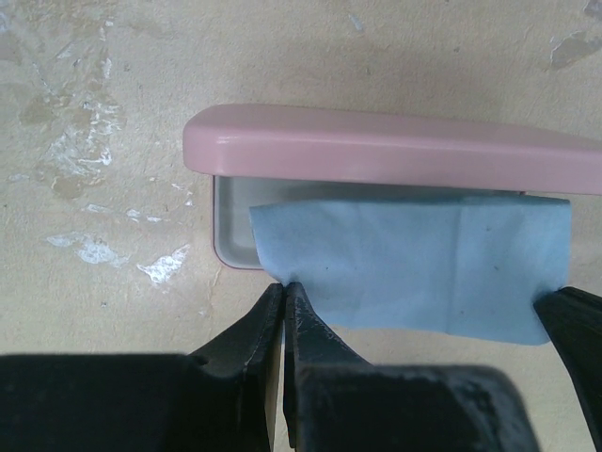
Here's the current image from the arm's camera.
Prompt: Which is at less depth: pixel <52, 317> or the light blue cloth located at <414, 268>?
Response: The closer one is the light blue cloth located at <414, 268>.

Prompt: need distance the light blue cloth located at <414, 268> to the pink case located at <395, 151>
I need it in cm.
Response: About 6.4 centimeters, straight-line.

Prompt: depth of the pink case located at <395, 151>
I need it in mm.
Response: The camera is 110 millimeters from the pink case located at <395, 151>.

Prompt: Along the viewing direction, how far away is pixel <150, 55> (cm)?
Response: Pixel <150, 55> sits about 17.2 centimeters away.

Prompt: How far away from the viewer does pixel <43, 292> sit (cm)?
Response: Approximately 20.0 centimeters.

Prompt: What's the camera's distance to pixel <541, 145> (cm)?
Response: The depth is 11.7 centimeters.

